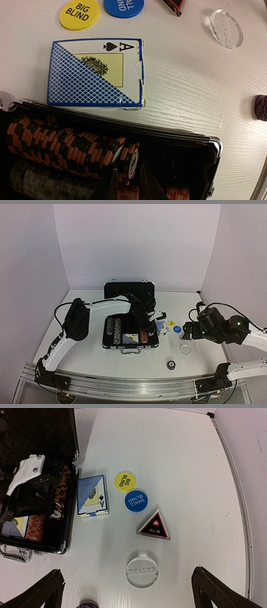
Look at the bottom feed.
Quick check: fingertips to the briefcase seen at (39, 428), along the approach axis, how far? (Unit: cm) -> 28.8 cm
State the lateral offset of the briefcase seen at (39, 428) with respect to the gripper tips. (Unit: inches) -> Left by 8.4 in
